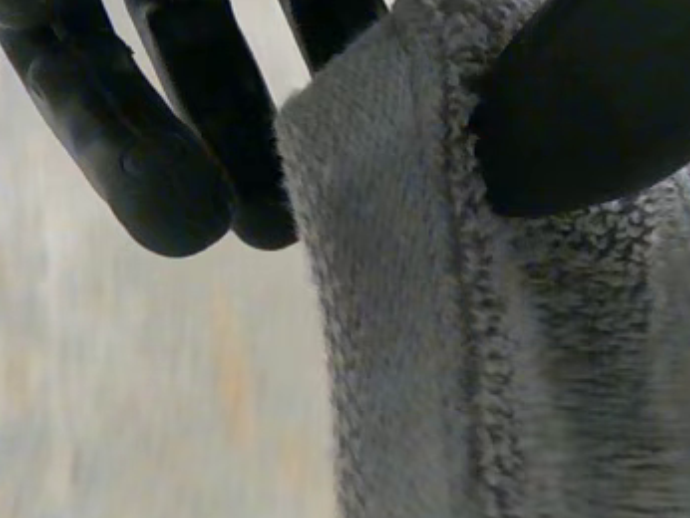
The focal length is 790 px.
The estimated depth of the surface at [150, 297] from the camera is 50.7 cm.
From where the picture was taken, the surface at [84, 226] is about 52.1 cm away.
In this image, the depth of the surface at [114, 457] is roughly 49.0 cm.
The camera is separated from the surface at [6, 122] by 54.3 cm.
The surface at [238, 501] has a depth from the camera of 48.1 cm.
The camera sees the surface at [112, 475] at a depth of 48.9 cm.
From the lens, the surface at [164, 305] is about 50.5 cm away.
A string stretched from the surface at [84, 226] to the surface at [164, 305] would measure 7.7 cm.
